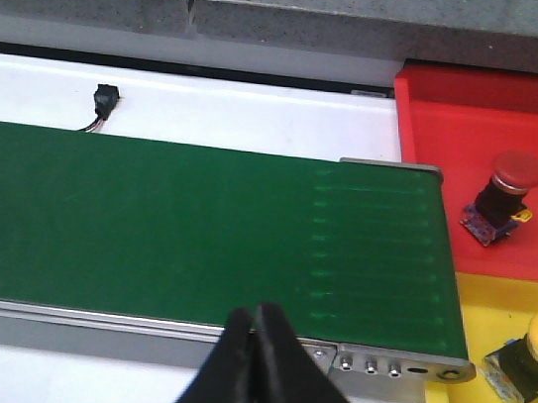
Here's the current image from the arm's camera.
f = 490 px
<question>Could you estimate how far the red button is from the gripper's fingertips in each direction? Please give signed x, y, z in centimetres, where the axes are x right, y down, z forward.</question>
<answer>(19.5, -6.4, 25.0)</answer>
